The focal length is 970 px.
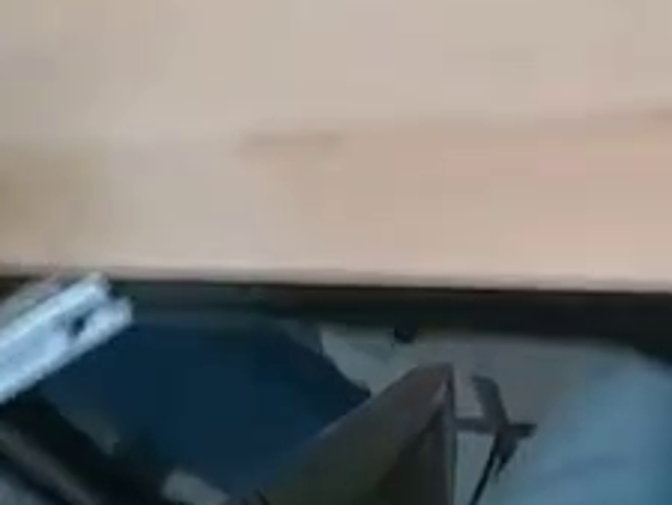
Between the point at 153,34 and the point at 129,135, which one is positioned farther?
the point at 129,135

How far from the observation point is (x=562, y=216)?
0.208 metres

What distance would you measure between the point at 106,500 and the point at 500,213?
33.6 centimetres

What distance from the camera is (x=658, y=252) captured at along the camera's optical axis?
0.202 meters

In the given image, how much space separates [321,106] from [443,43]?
0.131 ft

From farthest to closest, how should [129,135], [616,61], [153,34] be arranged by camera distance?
[129,135], [153,34], [616,61]

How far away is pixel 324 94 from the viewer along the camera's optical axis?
212 mm

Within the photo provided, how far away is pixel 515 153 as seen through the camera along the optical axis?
0.199m

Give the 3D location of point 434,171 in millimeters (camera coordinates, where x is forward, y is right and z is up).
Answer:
(216, 22, 18)

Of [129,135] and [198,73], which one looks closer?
[198,73]

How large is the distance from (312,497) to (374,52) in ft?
0.435

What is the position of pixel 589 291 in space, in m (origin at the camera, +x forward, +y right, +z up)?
(0.223, 0.060, -0.009)

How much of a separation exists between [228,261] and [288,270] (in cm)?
2.1

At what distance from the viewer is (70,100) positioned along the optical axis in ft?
0.852

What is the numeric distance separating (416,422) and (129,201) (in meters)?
0.209

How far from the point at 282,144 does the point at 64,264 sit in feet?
0.433

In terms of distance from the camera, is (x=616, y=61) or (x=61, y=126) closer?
(x=616, y=61)

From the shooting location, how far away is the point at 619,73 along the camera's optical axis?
0.553 ft

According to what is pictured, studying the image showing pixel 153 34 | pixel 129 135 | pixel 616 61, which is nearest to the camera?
pixel 616 61

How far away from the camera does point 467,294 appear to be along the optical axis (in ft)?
0.814

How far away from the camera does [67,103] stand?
26.2 cm

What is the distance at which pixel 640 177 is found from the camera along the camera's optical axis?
0.186 meters

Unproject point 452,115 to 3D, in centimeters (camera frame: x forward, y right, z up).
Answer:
(19.8, 2.4, 2.8)
